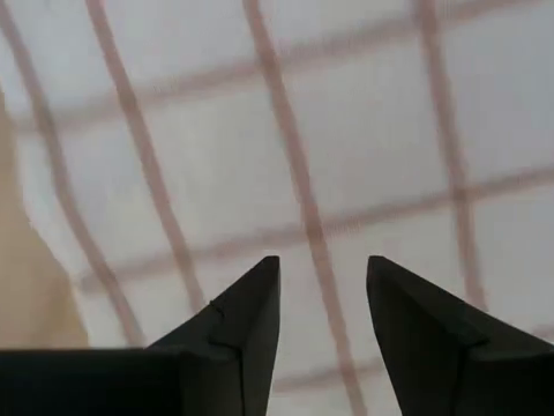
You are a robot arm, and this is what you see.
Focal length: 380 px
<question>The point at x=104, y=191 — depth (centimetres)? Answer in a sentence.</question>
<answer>The point at x=104, y=191 sits 16.2 centimetres from the camera.</answer>
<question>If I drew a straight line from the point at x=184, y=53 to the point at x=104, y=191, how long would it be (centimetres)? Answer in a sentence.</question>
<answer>In the real scene, the point at x=184, y=53 and the point at x=104, y=191 are separated by 6.6 centimetres, point to point.</answer>
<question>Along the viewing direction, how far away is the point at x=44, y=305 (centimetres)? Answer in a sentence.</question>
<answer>In this image, the depth of the point at x=44, y=305 is roughly 17.4 centimetres.</answer>
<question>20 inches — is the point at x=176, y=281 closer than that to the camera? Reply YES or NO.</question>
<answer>YES</answer>
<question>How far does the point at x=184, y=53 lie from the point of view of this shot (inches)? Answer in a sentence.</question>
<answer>From the lens, the point at x=184, y=53 is about 5.9 inches away.</answer>
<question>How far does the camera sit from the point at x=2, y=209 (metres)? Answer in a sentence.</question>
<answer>The camera sees the point at x=2, y=209 at a depth of 0.167 metres.</answer>
